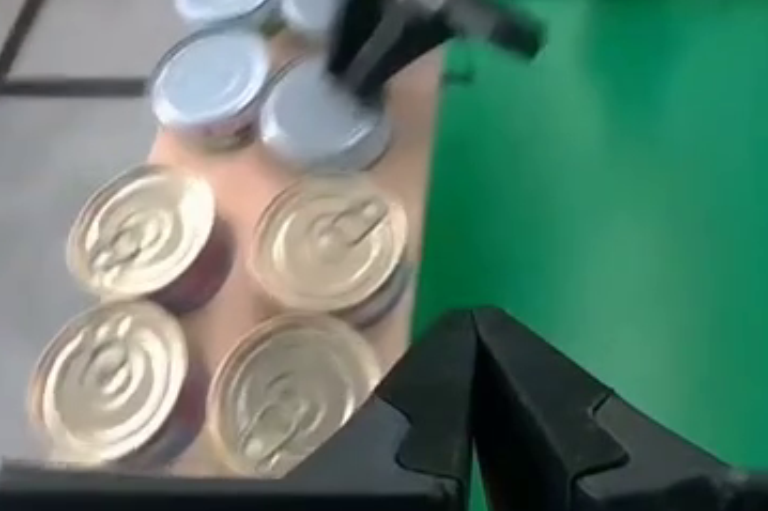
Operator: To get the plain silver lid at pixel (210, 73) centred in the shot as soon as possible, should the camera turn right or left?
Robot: Left.
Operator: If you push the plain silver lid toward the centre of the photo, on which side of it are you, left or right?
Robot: Left.
